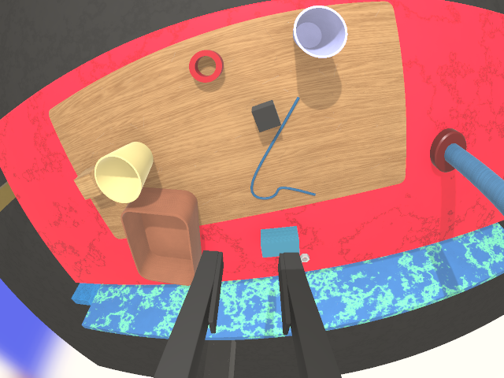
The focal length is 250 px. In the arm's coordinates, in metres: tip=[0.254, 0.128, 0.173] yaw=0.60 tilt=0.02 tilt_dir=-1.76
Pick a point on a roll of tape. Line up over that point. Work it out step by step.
Roll of tape: pixel (196, 70)
Spot straight below the gripper: (256, 121)
Gap right in the image: about -0.092 m
Gap up in the image: about 0.076 m
Image right, in the arm's axes = (cos(yaw), sin(yaw)) = (cos(0.60), sin(0.60)) = (0.825, 0.565)
Image up, in the arm's axes = (-sin(yaw), cos(yaw)) = (-0.565, 0.825)
Move = gap right * image right + gap up * image up = -0.092 * (0.825, 0.565) + 0.076 * (-0.565, 0.825) = (-0.119, 0.011) m
New position = tip + move = (0.254, 0.128) + (-0.119, 0.011) = (0.135, 0.139) m
Distance to move = sqrt((-0.119)^2 + 0.011^2) = 0.120 m
Lined up before moving (within 0.02 m)? 0.120 >= 0.02, so no
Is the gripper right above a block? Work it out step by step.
Block: pixel (265, 116)
Spot straight below the gripper: (256, 121)
Gap right in the image: about 0.013 m
Gap up in the image: about 0.009 m
Image right, in the arm's axes = (cos(yaw), sin(yaw)) = (cos(0.60), sin(0.60)) = (0.825, 0.565)
Image up, in the arm's axes = (-sin(yaw), cos(yaw)) = (-0.565, 0.825)
Move = gap right * image right + gap up * image up = 0.013 * (0.825, 0.565) + 0.009 * (-0.565, 0.825) = (0.006, 0.015) m
New position = tip + move = (0.254, 0.128) + (0.006, 0.015) = (0.260, 0.143) m
Distance to move = sqrt(0.006^2 + 0.015^2) = 0.016 m
Lined up (within 0.02 m)? 0.016 < 0.02, so yes
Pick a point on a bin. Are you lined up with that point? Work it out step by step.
Bin: pixel (164, 235)
Spot straight below the gripper: (256, 121)
Gap right in the image: about -0.198 m
Gap up in the image: about -0.262 m
Image right, in the arm's axes = (cos(yaw), sin(yaw)) = (cos(0.60), sin(0.60)) = (0.825, 0.565)
Image up, in the arm's axes = (-sin(yaw), cos(yaw)) = (-0.565, 0.825)
Move = gap right * image right + gap up * image up = -0.198 * (0.825, 0.565) + (-0.262) * (-0.565, 0.825) = (-0.015, -0.328) m
New position = tip + move = (0.254, 0.128) + (-0.015, -0.328) = (0.239, -0.200) m
Distance to move = sqrt((-0.015)^2 + (-0.328)^2) = 0.328 m
Lined up (within 0.02 m)? 0.328 >= 0.02, so no
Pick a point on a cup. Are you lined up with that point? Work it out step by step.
Cup: pixel (320, 31)
Spot straight below the gripper: (256, 121)
Gap right in the image: about 0.092 m
Gap up in the image: about 0.141 m
Image right, in the arm's axes = (cos(yaw), sin(yaw)) = (cos(0.60), sin(0.60)) = (0.825, 0.565)
Image up, in the arm's axes = (-sin(yaw), cos(yaw)) = (-0.565, 0.825)
Move = gap right * image right + gap up * image up = 0.092 * (0.825, 0.565) + 0.141 * (-0.565, 0.825) = (-0.004, 0.168) m
New position = tip + move = (0.254, 0.128) + (-0.004, 0.168) = (0.250, 0.296) m
Distance to move = sqrt((-0.004)^2 + 0.168^2) = 0.168 m
Lined up (within 0.02 m)? 0.168 >= 0.02, so no
